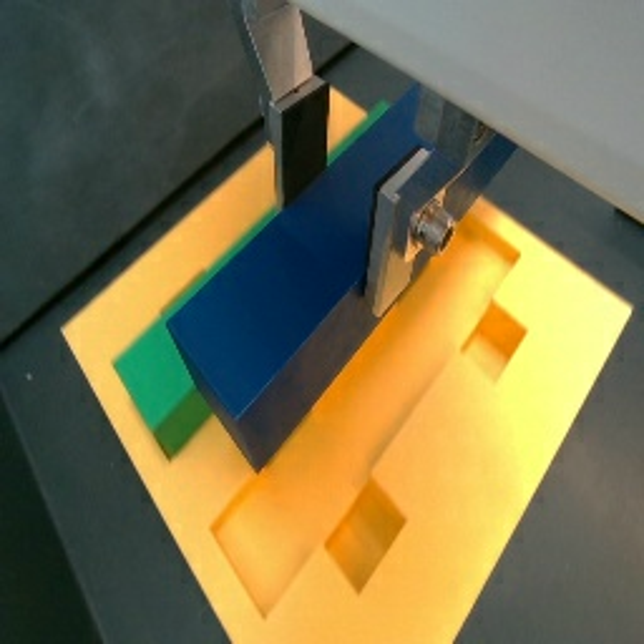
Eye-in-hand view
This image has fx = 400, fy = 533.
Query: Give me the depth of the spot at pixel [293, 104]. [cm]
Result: Approximately 12.6 cm.
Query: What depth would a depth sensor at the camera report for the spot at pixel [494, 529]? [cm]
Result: Approximately 17.3 cm.
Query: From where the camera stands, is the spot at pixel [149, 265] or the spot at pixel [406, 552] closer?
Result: The spot at pixel [406, 552].
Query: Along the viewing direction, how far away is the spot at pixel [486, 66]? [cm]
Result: Approximately 5.4 cm.
